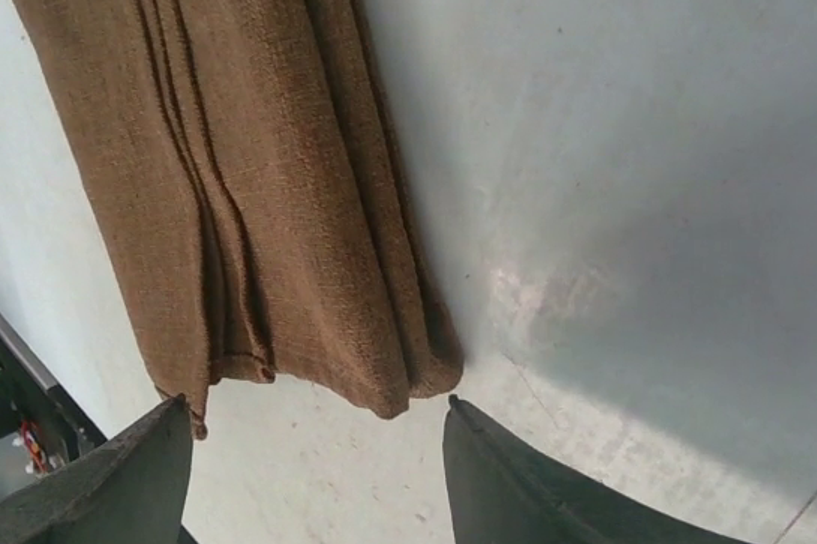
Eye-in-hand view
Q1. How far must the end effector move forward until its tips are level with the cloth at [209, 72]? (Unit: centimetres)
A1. 9

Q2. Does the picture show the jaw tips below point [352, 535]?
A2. no

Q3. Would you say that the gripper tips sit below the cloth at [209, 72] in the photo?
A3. yes

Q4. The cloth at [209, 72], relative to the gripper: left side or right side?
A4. left

